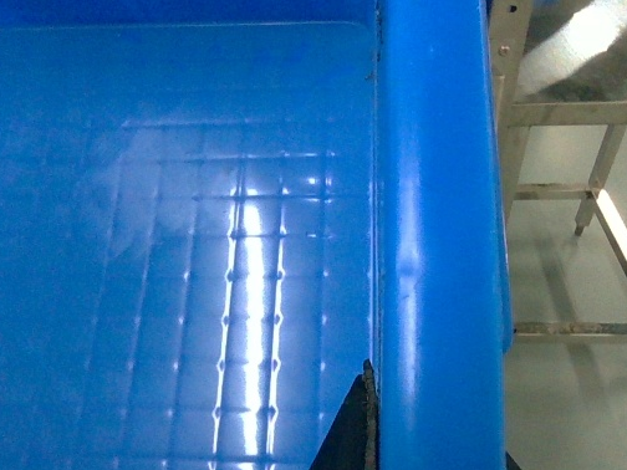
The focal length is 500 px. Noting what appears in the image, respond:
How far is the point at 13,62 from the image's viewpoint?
29.8cm

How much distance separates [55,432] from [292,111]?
0.19 meters

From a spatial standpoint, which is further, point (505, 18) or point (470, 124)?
point (505, 18)

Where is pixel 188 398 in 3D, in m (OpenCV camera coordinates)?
(-0.054, 0.072, 0.217)

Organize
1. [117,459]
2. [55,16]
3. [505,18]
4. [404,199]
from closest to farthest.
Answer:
[404,199]
[117,459]
[55,16]
[505,18]

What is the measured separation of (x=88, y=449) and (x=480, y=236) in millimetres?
209

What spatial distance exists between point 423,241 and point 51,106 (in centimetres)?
27.4

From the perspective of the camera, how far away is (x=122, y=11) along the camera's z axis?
11.55 inches

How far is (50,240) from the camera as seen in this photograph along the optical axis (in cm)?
25.5

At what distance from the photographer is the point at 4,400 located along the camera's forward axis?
226mm

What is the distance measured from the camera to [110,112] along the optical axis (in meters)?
0.28

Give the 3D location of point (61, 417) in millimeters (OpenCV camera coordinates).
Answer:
(-110, 80, 220)

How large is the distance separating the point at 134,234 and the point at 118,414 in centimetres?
8.5

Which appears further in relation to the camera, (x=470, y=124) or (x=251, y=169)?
(x=251, y=169)

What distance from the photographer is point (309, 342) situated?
0.22 m

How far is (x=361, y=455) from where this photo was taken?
0.07 m

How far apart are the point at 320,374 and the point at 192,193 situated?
0.11 meters

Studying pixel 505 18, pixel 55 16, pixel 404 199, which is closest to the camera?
pixel 404 199

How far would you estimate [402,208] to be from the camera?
72 mm

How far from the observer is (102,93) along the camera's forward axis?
28.3cm

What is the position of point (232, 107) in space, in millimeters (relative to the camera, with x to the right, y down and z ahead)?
(-42, -67, 269)

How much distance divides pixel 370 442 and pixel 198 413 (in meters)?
0.16

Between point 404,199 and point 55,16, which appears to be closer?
point 404,199
